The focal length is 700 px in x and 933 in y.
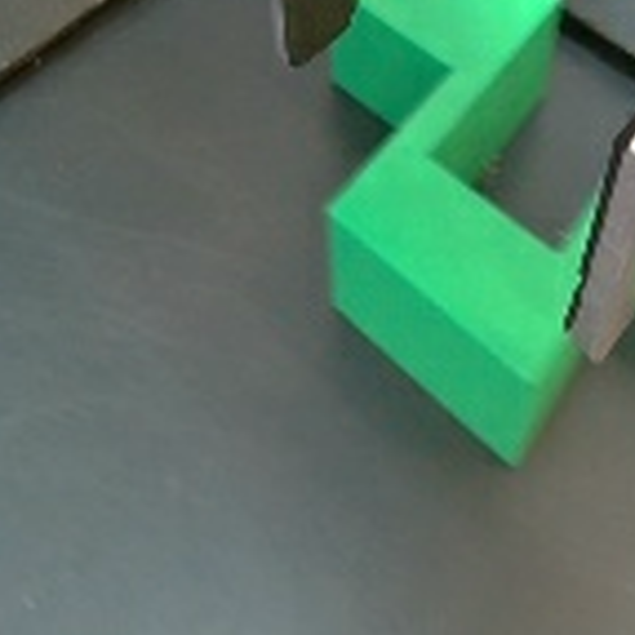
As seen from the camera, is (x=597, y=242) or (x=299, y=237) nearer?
(x=597, y=242)

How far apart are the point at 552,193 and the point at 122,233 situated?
133mm

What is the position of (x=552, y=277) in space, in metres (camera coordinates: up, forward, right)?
(0.007, 0.162, 0.056)

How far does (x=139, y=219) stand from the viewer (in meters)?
0.218

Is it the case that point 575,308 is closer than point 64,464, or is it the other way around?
point 575,308

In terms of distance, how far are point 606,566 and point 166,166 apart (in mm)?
157

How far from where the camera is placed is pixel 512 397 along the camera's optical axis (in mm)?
157

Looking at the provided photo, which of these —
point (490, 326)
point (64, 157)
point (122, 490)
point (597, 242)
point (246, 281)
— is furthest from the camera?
point (64, 157)

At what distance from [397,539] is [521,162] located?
10.6 centimetres

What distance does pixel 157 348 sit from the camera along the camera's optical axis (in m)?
0.197

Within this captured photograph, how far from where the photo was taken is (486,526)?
0.548 feet

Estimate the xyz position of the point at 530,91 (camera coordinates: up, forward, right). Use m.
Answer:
(0.057, 0.224, 0.071)

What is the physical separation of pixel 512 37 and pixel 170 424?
0.129 metres

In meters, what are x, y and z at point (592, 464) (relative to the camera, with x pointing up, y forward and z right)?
(-0.028, 0.172, 0.071)

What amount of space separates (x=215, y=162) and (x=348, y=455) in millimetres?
90

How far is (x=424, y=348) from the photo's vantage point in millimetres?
175

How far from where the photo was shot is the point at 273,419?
18.4cm

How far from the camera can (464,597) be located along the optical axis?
160mm

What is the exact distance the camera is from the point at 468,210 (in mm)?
173

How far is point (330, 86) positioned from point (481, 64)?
61 millimetres

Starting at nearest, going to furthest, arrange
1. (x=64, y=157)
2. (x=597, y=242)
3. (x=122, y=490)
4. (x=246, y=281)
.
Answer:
(x=597, y=242) < (x=122, y=490) < (x=246, y=281) < (x=64, y=157)

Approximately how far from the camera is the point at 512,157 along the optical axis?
222 mm

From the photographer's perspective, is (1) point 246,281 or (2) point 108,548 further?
(1) point 246,281
